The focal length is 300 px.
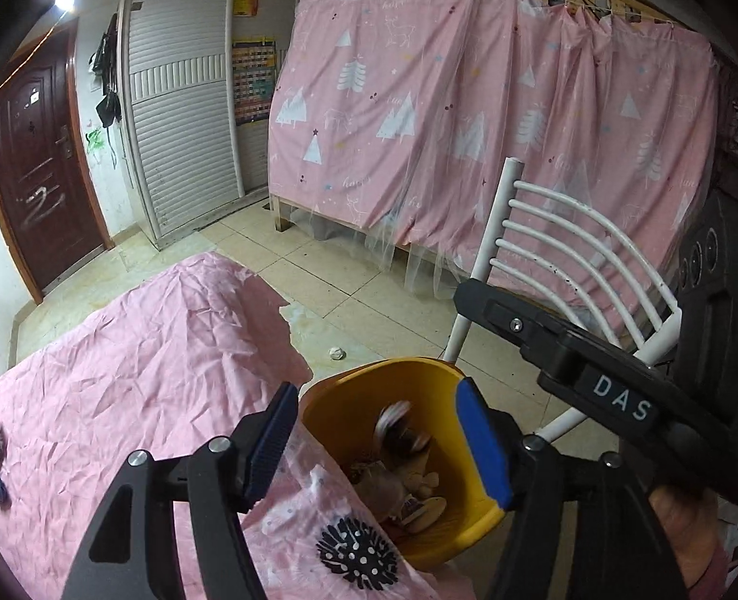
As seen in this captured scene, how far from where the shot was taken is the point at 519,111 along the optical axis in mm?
829

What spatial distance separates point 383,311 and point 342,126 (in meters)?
0.88

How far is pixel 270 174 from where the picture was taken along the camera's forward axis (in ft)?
5.09

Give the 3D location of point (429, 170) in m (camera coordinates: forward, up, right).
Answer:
(1.095, 0.522, 0.239)

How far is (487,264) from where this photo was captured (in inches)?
19.02

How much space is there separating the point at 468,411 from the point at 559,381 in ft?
0.12

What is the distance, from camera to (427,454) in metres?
0.41

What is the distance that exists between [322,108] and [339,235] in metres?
0.71

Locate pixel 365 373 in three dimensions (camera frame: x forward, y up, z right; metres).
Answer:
(0.331, -0.084, -0.005)

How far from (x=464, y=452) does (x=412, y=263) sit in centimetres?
98.9

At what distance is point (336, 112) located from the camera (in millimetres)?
1180

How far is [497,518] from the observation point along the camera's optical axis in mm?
206

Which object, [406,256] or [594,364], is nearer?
[594,364]

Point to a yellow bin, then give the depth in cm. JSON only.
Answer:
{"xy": [353, 417], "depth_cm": 36.5}

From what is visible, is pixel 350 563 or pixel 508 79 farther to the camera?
pixel 508 79

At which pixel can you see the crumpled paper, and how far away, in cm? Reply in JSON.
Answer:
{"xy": [336, 353], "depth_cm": 113.7}

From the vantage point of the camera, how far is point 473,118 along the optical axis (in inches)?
37.66

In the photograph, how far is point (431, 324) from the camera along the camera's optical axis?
1.28 meters

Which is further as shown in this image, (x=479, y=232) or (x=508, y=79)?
(x=479, y=232)
